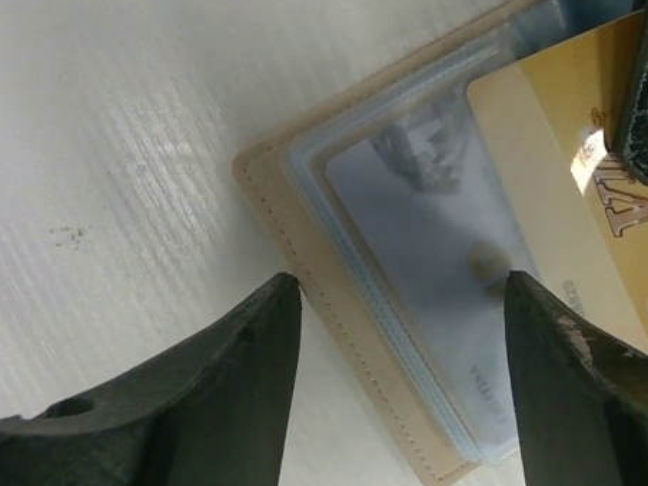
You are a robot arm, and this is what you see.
**Question:** For the surface at x=221, y=356 and the surface at x=522, y=57, which is farther from the camera?
**Answer:** The surface at x=522, y=57.

**Question:** The surface at x=351, y=460 — depth, in inches?
**Answer:** 6.7 inches.

**Question:** please estimate depth for the surface at x=478, y=285
Answer in inches.
**Answer:** 5.8 inches.

**Question:** Range to the surface at x=13, y=332, in inches?
**Answer:** 6.3 inches.

**Question:** Does the camera see the surface at x=561, y=43 from a shorter distance than the surface at x=321, y=328? (Y/N)
**Answer:** Y.

**Question:** Please compute the straight-line distance between the surface at x=522, y=57 and the surface at x=561, y=43. Answer in inches.
**Answer:** 0.5 inches.

